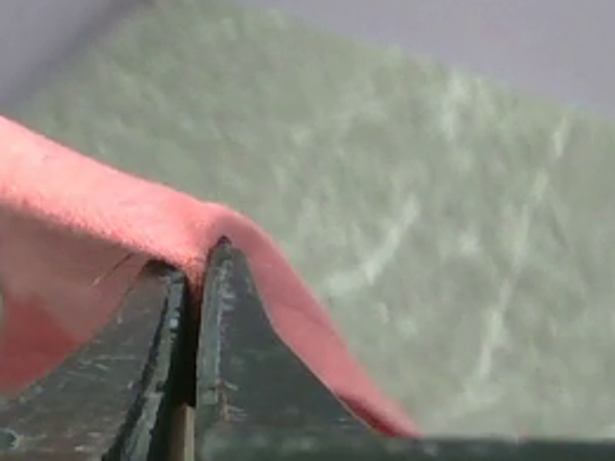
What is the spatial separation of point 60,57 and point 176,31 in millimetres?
152

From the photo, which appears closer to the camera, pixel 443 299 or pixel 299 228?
pixel 443 299

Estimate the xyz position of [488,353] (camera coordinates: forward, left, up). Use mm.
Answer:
(750, -140, -95)

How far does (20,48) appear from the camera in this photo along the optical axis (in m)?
1.06

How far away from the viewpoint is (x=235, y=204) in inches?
35.08

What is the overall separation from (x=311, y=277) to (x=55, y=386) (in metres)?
0.73

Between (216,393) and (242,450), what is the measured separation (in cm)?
5.4

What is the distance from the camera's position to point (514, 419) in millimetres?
711

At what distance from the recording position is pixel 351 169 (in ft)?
2.95

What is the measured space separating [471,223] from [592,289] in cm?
11.7

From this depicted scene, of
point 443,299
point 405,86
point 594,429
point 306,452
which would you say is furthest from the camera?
point 405,86

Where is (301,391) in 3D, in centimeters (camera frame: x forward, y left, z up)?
(8.8, 0.1, -1.5)

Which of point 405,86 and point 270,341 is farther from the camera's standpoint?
point 405,86

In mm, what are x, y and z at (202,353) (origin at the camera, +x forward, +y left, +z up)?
(100, 11, -13)

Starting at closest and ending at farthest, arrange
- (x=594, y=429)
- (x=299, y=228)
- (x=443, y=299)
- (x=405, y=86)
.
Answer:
(x=594, y=429), (x=443, y=299), (x=299, y=228), (x=405, y=86)

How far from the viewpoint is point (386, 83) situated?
966 millimetres

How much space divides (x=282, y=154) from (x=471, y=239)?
21.2 centimetres

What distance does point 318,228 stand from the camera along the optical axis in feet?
2.81

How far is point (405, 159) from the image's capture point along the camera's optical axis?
35.17 inches

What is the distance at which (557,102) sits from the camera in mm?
909

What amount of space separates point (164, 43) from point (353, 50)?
8.95 inches

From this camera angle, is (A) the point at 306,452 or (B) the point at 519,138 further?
(B) the point at 519,138

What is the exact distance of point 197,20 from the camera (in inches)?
43.04
